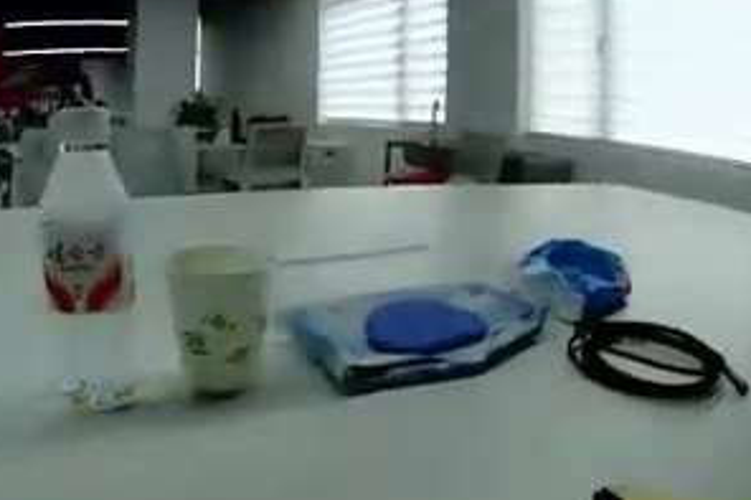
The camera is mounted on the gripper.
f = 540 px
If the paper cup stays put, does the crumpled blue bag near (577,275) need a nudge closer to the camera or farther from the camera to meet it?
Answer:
Closer.
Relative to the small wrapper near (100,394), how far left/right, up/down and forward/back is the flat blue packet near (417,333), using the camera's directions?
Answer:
Right 21.2cm, up 2.4cm and forward 9.5cm.
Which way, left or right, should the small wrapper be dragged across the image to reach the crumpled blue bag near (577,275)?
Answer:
Right.
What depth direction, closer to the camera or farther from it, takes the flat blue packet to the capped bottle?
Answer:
Closer.
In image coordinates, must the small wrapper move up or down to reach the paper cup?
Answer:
Up.
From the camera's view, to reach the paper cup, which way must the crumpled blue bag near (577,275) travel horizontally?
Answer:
Left.
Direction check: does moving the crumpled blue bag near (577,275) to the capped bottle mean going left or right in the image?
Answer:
Left.
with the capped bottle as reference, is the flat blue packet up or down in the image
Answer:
Down.
